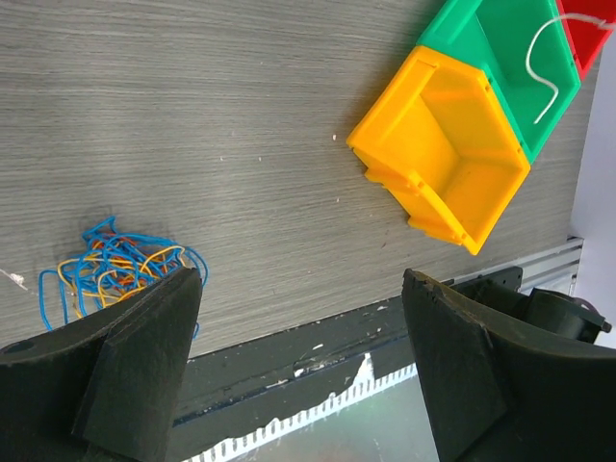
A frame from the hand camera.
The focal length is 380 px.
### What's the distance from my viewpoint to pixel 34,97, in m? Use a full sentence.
Seen from the camera, pixel 34,97 lies at a depth of 0.239 m.

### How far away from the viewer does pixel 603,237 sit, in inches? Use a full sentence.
Pixel 603,237 has a depth from the camera of 26.6 in.

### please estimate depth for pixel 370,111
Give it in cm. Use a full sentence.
Measured from the camera, pixel 370,111 is 34.7 cm away.

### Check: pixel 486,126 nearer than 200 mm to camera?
nope

